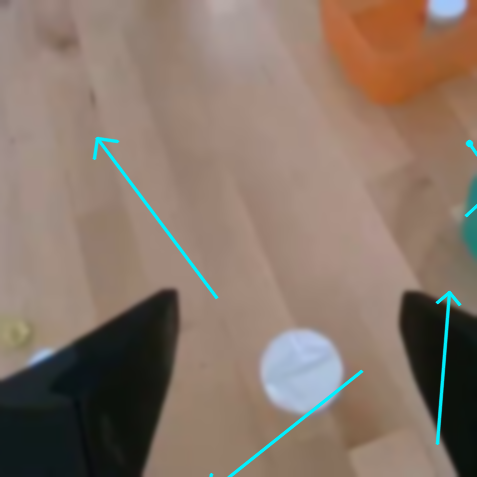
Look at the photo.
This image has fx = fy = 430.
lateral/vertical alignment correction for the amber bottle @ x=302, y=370 Right 0.6 inches, down 3.8 inches.
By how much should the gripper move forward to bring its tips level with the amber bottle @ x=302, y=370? 4.0 inches.
